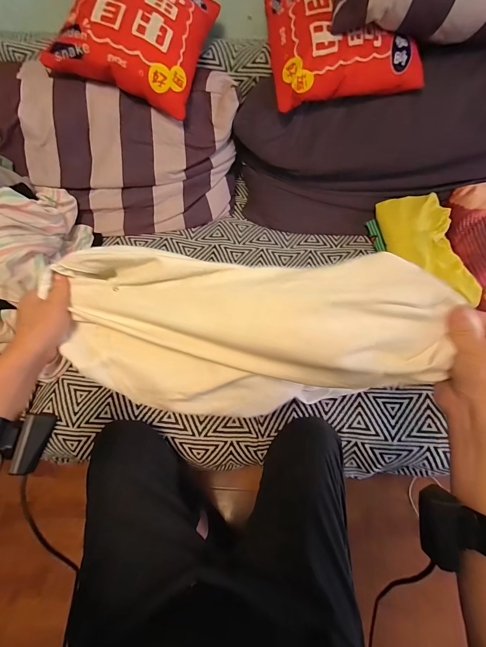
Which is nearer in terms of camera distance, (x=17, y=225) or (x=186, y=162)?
(x=17, y=225)

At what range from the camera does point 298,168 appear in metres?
0.870

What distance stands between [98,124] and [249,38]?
518 millimetres

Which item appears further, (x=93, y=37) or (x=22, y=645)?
(x=22, y=645)

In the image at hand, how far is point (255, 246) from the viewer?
90.8cm

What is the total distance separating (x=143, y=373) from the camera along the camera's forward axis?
427mm

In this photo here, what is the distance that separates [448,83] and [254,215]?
0.580m

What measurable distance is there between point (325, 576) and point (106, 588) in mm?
327

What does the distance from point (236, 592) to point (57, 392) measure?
55.0 cm

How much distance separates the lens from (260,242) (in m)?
0.917

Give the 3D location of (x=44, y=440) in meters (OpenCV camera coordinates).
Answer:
(-0.246, 0.145, 0.362)

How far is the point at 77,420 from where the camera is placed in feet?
2.138

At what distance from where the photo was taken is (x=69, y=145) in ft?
2.620

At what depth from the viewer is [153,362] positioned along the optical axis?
1.395ft

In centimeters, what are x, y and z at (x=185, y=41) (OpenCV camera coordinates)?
(-14.1, -69.9, 72.4)

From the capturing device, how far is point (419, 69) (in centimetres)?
68.6

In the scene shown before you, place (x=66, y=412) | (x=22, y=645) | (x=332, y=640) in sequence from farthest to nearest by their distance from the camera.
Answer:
(x=22, y=645)
(x=66, y=412)
(x=332, y=640)

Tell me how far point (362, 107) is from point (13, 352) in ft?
3.039

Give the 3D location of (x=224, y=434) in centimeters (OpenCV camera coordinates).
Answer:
(-4.1, 24.6, 64.6)

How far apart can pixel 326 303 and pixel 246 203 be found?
795mm

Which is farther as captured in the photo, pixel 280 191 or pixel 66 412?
pixel 280 191

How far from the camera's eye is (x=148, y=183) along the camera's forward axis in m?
0.849

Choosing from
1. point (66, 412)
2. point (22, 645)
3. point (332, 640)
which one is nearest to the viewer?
point (332, 640)
